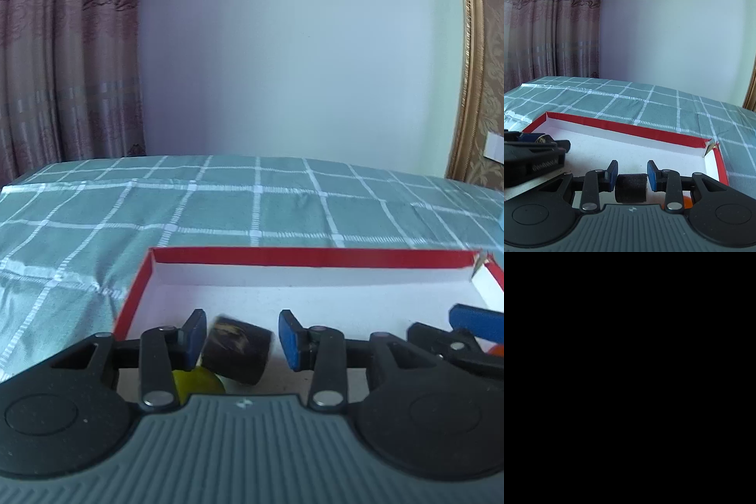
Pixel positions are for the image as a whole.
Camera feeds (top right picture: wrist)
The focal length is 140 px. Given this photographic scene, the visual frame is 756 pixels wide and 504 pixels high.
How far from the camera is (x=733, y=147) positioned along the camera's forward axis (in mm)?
255

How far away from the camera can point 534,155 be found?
0.301 ft

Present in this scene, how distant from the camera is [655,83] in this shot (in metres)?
1.066

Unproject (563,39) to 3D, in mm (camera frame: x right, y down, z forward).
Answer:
(-469, -612, 814)

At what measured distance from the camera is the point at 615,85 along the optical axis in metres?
0.510

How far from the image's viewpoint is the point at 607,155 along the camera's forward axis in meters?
0.219

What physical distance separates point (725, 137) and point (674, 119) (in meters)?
0.133

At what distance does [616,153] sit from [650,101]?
22.4cm

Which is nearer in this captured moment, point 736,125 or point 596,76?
point 736,125

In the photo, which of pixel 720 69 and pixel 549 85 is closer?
pixel 549 85

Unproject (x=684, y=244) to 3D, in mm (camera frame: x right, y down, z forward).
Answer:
(18, 40, 34)

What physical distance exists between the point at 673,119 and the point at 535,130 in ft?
0.990

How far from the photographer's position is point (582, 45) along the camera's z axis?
1041mm

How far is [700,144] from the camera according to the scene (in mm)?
219

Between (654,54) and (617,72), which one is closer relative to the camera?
(654,54)

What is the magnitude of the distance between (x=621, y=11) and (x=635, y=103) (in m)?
1.003

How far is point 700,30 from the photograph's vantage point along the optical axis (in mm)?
712
